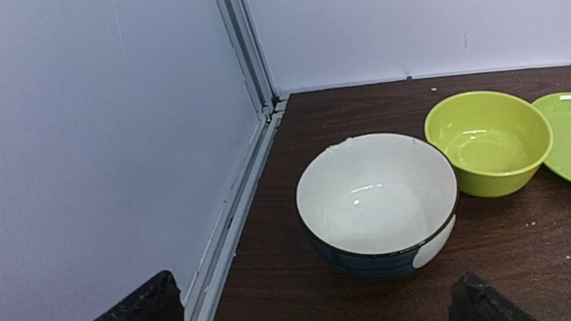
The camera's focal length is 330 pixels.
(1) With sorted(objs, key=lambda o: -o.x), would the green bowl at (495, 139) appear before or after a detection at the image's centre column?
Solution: Before
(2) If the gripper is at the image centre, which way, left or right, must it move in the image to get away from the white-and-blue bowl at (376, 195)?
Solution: Left
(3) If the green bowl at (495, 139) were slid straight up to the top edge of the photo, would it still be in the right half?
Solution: Yes
